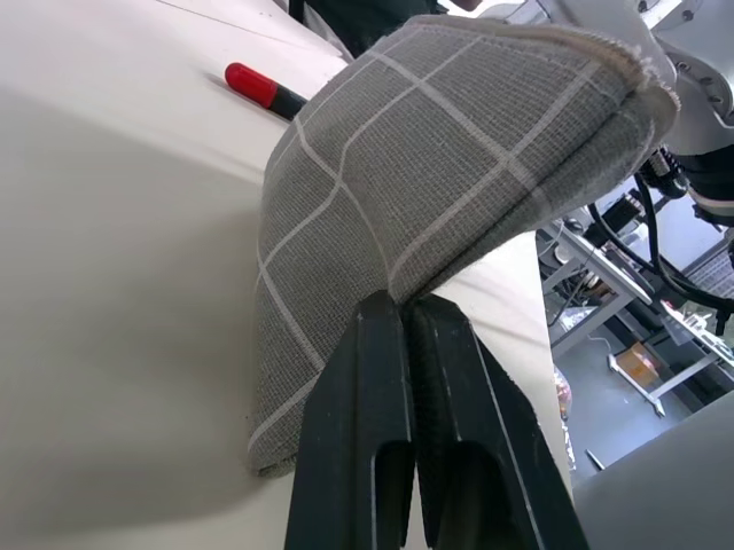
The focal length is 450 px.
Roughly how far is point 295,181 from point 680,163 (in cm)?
23.5

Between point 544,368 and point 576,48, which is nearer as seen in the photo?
point 576,48

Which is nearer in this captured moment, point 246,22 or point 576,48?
point 576,48

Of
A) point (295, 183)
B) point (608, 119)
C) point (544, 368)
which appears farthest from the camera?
point (544, 368)

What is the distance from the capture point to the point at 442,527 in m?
0.064

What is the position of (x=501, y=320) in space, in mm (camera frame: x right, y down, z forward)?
(94, 29, 311)

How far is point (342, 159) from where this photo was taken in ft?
0.430

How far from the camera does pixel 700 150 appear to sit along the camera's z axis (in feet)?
0.770

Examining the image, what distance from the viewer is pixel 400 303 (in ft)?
0.297

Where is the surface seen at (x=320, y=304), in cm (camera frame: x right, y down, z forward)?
(-1.1, 0.7, 11.6)

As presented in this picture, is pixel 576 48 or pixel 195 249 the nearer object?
pixel 576 48

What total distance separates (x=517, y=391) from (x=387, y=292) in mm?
32

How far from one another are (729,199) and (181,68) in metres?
0.330

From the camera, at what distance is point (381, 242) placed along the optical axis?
10.5 cm

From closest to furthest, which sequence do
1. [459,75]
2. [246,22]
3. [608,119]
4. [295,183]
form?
[608,119] < [459,75] < [295,183] < [246,22]

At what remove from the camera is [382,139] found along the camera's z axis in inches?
4.71

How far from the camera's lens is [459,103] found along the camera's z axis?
10.5cm

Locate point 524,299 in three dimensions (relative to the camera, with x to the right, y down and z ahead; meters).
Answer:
(0.128, 0.018, 0.365)

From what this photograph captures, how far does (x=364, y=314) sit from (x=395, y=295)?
0.015 meters

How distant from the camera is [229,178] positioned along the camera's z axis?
211 millimetres

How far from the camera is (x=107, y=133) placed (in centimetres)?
17.9

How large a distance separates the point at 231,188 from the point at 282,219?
7.1cm
